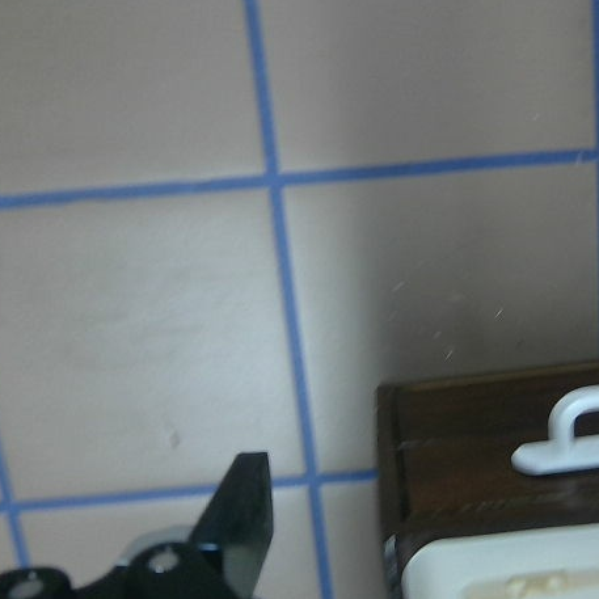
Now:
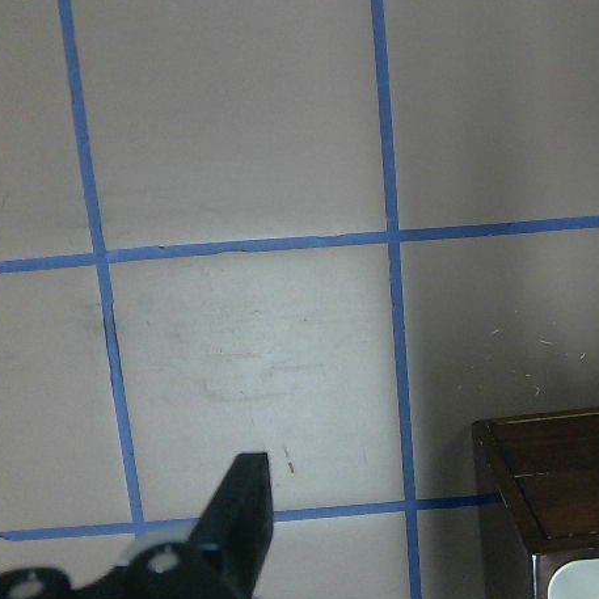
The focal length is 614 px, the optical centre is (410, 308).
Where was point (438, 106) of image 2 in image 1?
[322, 25]
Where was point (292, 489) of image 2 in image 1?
[181, 464]
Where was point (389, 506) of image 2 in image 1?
[288, 481]
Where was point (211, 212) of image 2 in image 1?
[64, 152]
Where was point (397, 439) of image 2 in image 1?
[292, 409]
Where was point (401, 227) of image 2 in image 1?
[283, 169]
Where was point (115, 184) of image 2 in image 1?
out of view
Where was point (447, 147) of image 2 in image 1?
[334, 73]
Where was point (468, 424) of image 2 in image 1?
[372, 389]
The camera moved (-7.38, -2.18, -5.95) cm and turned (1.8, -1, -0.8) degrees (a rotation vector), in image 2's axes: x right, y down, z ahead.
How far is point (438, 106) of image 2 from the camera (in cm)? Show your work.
In image 1: (322, 25)
Lens distortion: small
Without the rotation = (322, 25) rotated by (-1.8, 1, 0.8) degrees = (338, 48)
Disparity in x = 338 − 438 = -100 px
Pixels from centre = 338 − 410 = -72 px
Depth = (focal length × move right − pixels from centre × move ahead) ÷ disparity = (614 × (-7.38) − (-72) × (-5.95)) ÷ (-100) = (-4531.32 − 428.4) ÷ (-100) = -4959.72 ÷ (-100) = 49.6 cm
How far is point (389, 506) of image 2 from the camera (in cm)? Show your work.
In image 1: (288, 481)
Lens distortion: small
Without the rotation = (288, 481) rotated by (-1.8, 1, 0.8) degrees = (295, 500)
Disparity in x = 295 − 389 = -94 px
Pixels from centre = 295 − 410 = -115 px
Depth = (focal length × move right − pixels from centre × move ahead) ÷ disparity = (614 × (-7.38) − (-115) × (-5.95)) ÷ (-94) = (-4531.32 − 684.25) ÷ (-94) = -5215.57 ÷ (-94) = 55.5 cm
